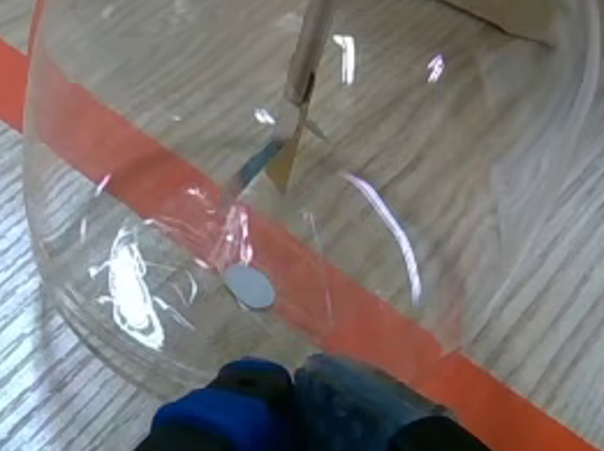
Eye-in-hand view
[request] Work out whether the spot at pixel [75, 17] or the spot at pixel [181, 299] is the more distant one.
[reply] The spot at pixel [75, 17]
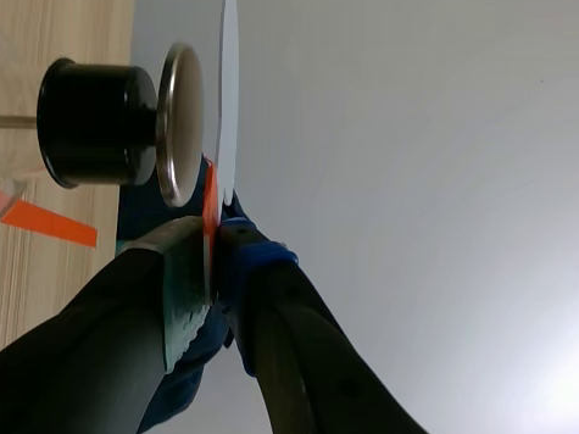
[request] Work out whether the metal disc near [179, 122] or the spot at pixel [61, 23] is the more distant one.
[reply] The spot at pixel [61, 23]
